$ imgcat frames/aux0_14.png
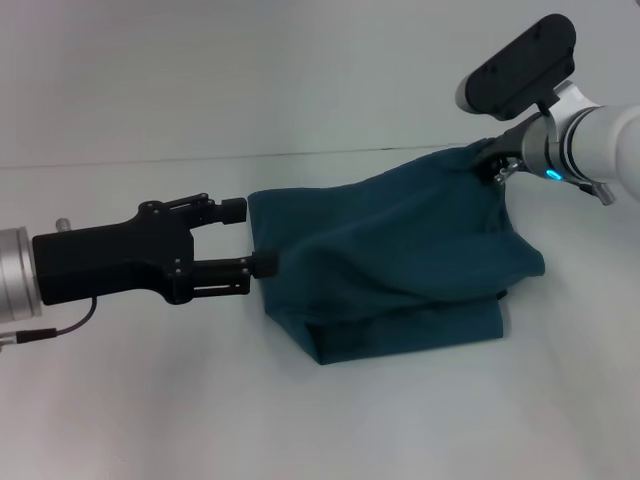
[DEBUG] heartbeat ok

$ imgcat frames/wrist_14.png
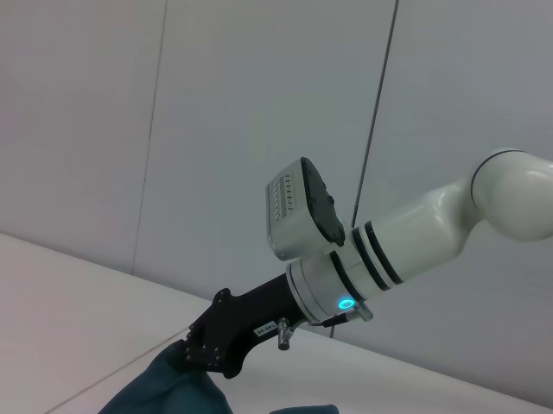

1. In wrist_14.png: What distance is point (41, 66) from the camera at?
about 39.3 inches
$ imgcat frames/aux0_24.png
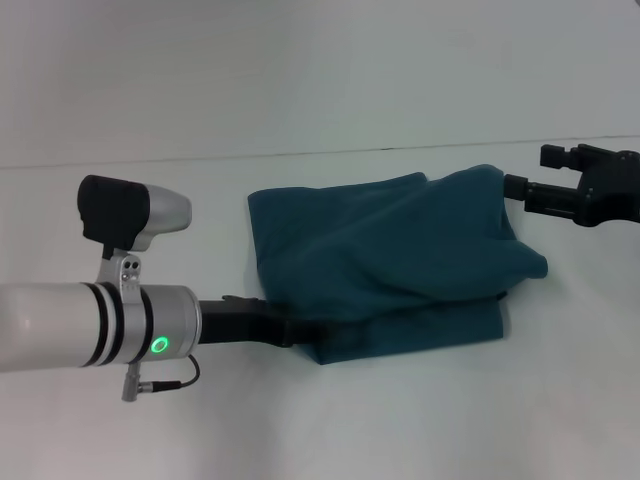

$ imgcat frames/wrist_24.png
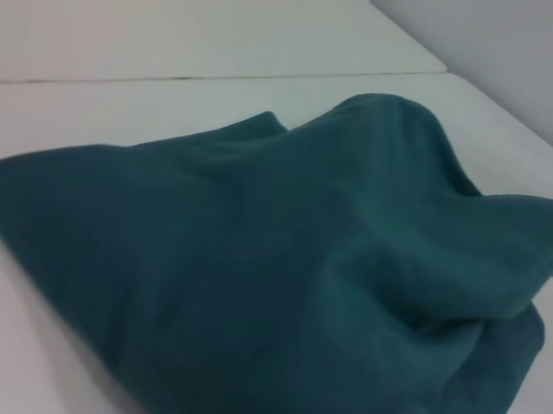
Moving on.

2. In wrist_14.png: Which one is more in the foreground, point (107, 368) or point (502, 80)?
point (107, 368)
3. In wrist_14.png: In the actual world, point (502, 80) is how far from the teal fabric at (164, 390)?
about 23.8 inches
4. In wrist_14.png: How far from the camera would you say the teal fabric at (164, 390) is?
about 18.7 inches
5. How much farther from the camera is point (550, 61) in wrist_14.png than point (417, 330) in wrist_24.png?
18.4 inches
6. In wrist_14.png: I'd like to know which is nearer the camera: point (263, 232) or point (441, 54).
point (441, 54)
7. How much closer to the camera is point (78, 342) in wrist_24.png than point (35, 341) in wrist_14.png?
17.8 inches
